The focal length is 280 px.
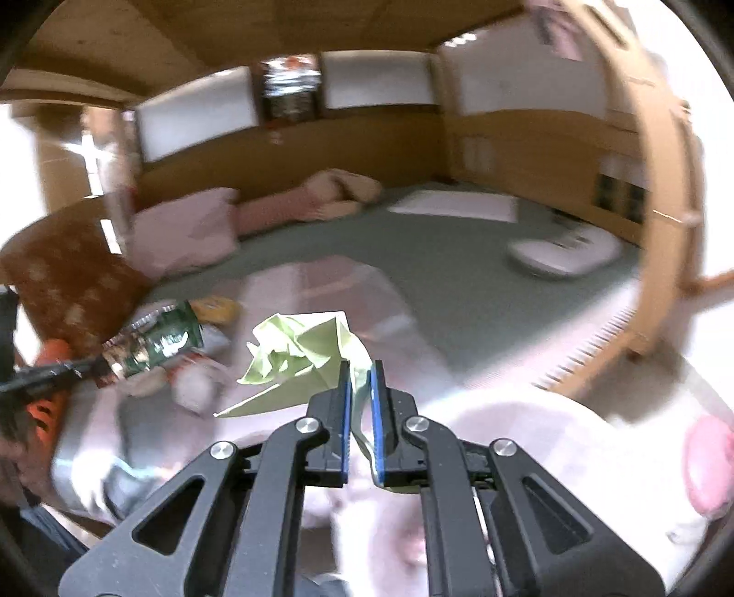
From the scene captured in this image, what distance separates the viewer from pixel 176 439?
329 millimetres

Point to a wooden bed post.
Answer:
[665, 239]

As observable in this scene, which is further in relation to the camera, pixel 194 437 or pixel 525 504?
pixel 194 437

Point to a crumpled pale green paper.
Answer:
[298,349]

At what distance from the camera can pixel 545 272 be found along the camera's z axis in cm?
55.5

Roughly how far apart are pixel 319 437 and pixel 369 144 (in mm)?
1686

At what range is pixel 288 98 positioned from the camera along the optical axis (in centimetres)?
135.3

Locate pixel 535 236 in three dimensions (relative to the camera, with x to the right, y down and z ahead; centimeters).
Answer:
(55.8, -20.2, 78.3)

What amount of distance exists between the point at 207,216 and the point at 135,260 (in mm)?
363

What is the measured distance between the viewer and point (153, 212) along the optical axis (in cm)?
98.1

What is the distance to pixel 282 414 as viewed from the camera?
36.3 centimetres

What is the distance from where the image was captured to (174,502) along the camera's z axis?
43 mm

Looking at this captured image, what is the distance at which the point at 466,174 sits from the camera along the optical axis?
4.948ft

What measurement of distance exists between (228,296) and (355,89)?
1406 mm

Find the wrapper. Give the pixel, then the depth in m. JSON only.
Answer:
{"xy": [156, 342], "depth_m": 0.231}

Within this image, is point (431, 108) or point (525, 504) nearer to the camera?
point (525, 504)

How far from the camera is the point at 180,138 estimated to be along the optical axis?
3.903 feet

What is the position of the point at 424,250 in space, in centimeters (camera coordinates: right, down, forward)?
(17.3, -13.8, 78.0)

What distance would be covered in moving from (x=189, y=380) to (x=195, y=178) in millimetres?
1370

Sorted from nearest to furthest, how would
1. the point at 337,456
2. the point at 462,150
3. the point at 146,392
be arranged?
the point at 337,456 → the point at 146,392 → the point at 462,150
